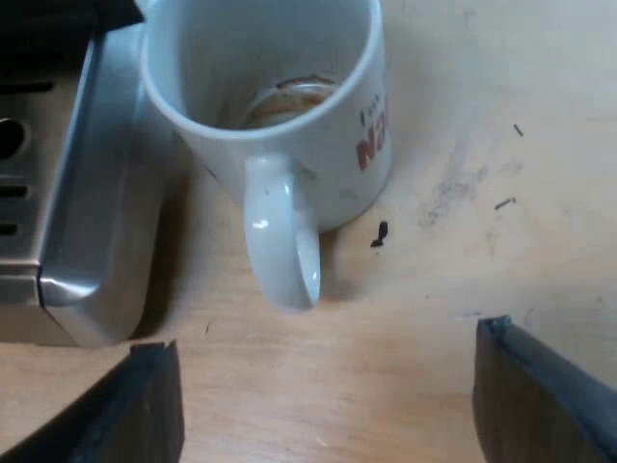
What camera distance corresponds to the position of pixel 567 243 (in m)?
0.25

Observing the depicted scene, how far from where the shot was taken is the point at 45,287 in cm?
22.1

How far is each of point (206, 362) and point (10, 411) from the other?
9.1 cm

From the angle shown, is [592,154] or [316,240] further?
[592,154]

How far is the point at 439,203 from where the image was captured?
0.27 m

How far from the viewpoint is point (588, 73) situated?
0.905 ft

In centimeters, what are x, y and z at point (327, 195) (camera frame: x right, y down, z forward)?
(0.4, -1.8, 23.0)

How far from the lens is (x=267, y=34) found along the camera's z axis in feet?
0.81

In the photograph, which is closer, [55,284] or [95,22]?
[55,284]

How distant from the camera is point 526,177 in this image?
263 mm

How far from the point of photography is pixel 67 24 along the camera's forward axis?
25.8 cm

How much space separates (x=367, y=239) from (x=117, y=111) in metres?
0.12

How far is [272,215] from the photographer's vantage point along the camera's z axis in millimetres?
187

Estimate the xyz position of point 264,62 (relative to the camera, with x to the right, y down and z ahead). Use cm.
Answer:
(-2.3, -8.0, 26.1)

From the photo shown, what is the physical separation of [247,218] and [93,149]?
88 mm

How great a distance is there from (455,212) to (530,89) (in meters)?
0.07

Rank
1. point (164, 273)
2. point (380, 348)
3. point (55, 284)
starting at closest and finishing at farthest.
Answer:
point (55, 284) → point (380, 348) → point (164, 273)

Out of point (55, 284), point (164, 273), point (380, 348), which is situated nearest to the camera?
point (55, 284)

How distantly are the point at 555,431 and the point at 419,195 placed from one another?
0.625 ft

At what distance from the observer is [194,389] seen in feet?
0.83

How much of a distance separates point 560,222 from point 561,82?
70mm

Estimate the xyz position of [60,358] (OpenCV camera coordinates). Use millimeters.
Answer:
(-116, 52, 268)
